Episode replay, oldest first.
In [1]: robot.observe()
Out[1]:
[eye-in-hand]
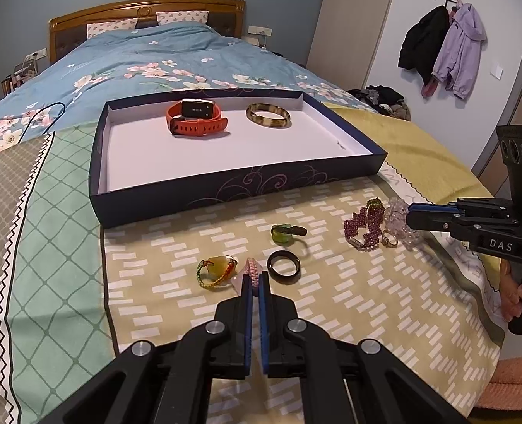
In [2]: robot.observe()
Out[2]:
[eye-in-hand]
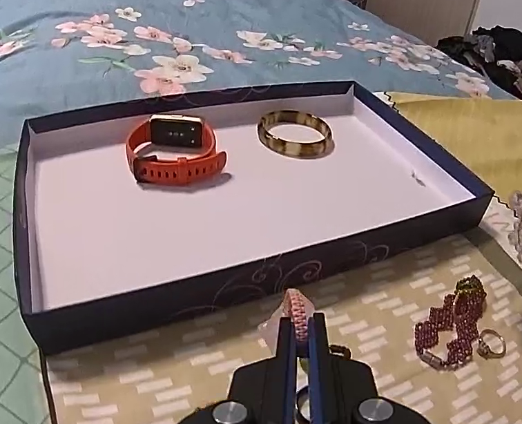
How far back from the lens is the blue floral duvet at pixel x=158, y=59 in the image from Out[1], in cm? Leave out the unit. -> 72.5
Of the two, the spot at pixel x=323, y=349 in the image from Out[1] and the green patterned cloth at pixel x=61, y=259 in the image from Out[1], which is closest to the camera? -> spot at pixel x=323, y=349 in the image from Out[1]
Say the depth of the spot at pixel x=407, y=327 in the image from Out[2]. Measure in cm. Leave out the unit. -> 21.3
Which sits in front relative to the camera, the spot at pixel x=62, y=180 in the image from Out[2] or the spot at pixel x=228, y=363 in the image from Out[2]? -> spot at pixel x=228, y=363 in the image from Out[2]
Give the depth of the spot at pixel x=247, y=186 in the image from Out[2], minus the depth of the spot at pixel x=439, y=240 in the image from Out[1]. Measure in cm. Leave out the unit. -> 8.5
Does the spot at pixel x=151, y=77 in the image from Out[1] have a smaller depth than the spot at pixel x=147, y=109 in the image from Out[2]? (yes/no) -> no
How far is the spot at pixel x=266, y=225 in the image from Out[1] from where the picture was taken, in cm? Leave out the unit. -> 17.8
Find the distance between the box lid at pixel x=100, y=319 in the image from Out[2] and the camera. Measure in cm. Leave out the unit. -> 17.7
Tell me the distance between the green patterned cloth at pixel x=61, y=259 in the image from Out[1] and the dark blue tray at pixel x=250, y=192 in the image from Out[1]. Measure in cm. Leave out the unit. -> 15.5
